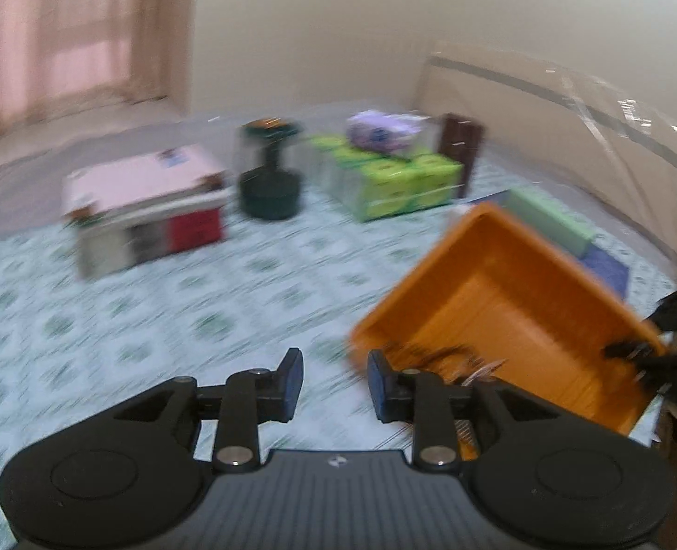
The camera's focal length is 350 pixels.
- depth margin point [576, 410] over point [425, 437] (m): 0.192
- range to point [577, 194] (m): 1.041
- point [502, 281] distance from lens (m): 0.348
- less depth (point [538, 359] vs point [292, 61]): point [538, 359]
